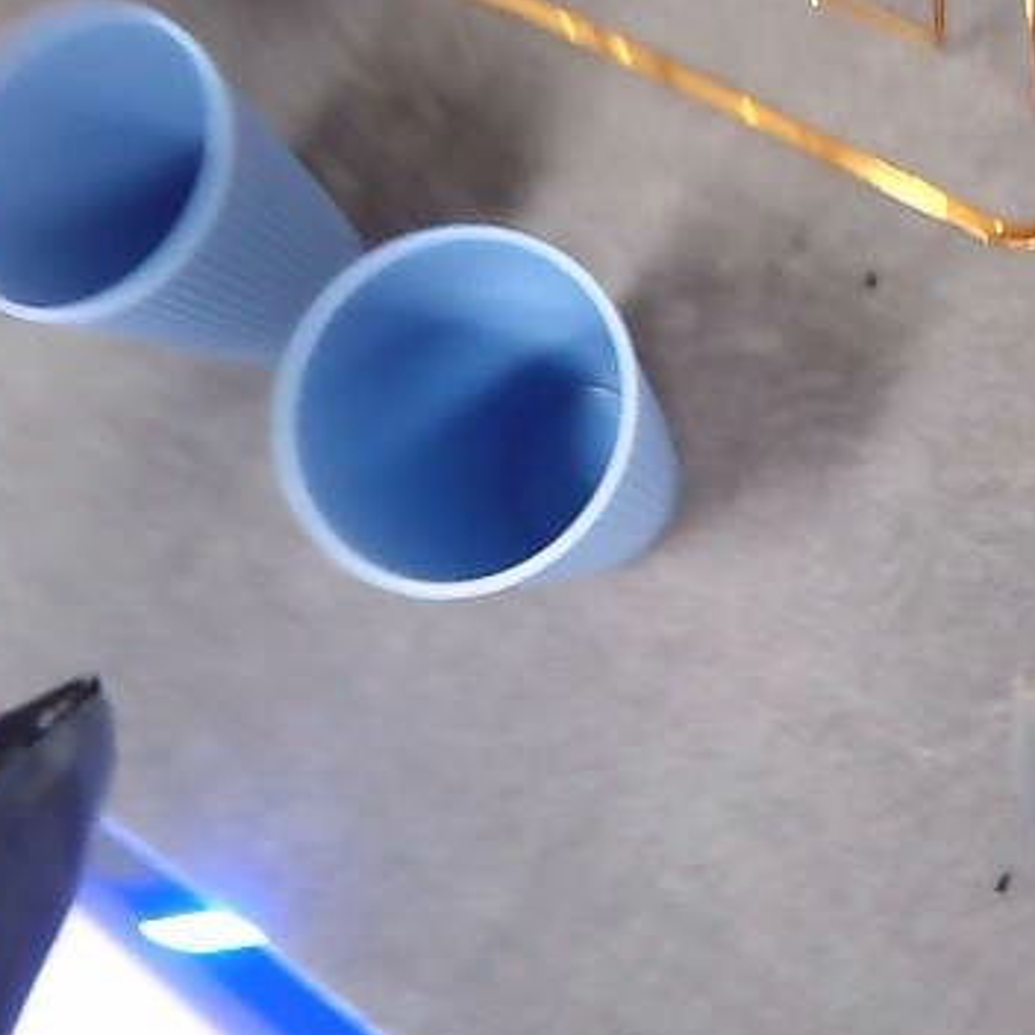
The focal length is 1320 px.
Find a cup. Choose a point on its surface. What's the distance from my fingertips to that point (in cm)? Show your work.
Where the fingertips would meet: pixel (592, 716), depth ~ 13.4 cm
Cup: pixel (122, 198), depth ~ 38.9 cm
Forward = object depth - fingertip depth = 38.9 - 13.4 = 25.5 cm
Right of the fingertips ~ -13.8 cm
Down from the fingertips ~ -10.3 cm
Distance = sqrt(forward**2 + right**2 + down**2) = sqrt(25.5**2 + (-13.8)**2 + (-10.3)**2) = 30.8 cm
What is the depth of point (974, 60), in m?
0.37
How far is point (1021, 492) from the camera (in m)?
0.35
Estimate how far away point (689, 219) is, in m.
0.39
